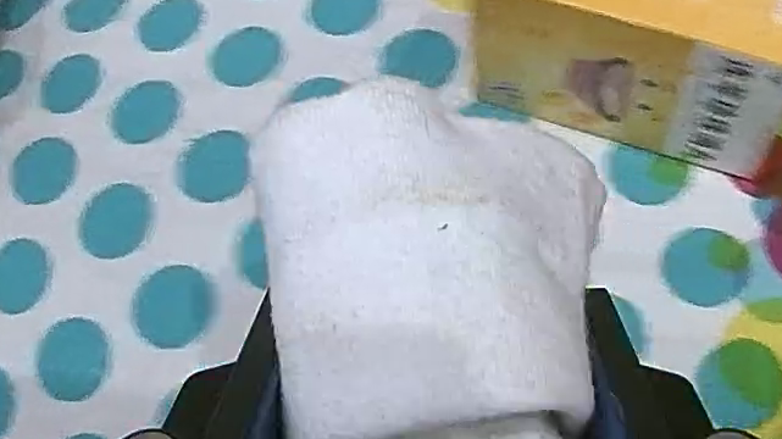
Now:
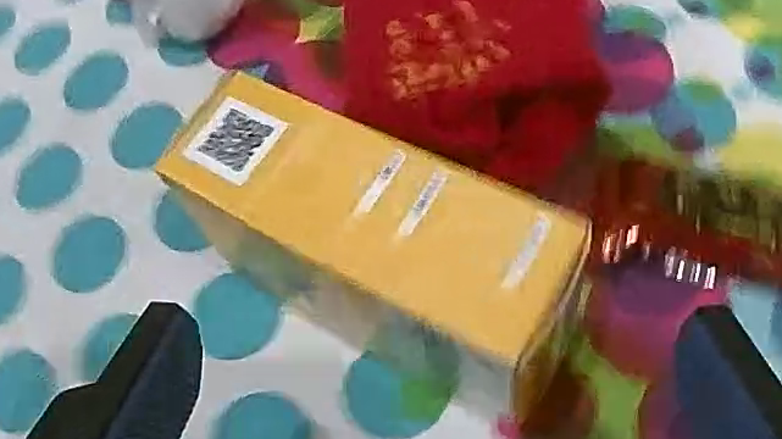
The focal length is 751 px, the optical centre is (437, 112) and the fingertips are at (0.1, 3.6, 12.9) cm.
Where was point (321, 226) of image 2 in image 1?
[631, 1]
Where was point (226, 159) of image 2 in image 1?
out of view
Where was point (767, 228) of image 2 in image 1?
out of view
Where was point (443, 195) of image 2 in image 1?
out of view
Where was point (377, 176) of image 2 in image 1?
out of view
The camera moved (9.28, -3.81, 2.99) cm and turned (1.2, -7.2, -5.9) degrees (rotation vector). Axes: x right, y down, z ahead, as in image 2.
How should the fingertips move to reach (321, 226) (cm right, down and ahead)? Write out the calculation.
Same point in image 1: (631, 1)
Lens distortion: small
Corrected for the turn = (631, 1) rotated by (-1.2, 7.2, 5.9) degrees = (745, 39)
Disparity in x = 745 - 321 = 424 px
Pixels from centre = 745 - 437 = 308 px
Depth = (focal length * move right - pixels from centre * move ahead) / disparity = (751 * 9.28 - 308 * 2.99) / 424 = (6969.28 - 920.92) / 424 = 6048.36 / 424 = 14.3 cm
Right of the camera = (x - centre x) * depth / focal length = (321 - 437) * 14.3 / 751 = -2.2 cm
Down from the camera = (y - centre y) * depth / focal length = (226 - 112) * 14.3 / 751 = 2.2 cm
Offset = (right, down, depth) - fingertips = (-2.2, 2.2, 14.3) - (0.1, 3.6, 12.9) = (-2.3, -1.4, 1.4) cm
Would closing now pinch that exact spot? no
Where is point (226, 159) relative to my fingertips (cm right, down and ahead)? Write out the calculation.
Same point in image 1: out of view, so can't triangulate
Depth by eye: about 14.9 cm
Right of the camera = (x - centre x) * depth / focal length = (226 - 437) * 14.9 / 751 = -4.2 cm
Down from the camera = (y - centre y) * depth / focal length = (159 - 112) * 14.9 / 751 = 0.9 cm
Offset = (right, down, depth) - fingertips = (-4.2, 0.9, 14.9) - (0.1, 3.6, 12.9) = (-4.3, -2.7, 2.0) cm
Would closing now pinch that exact spot? no
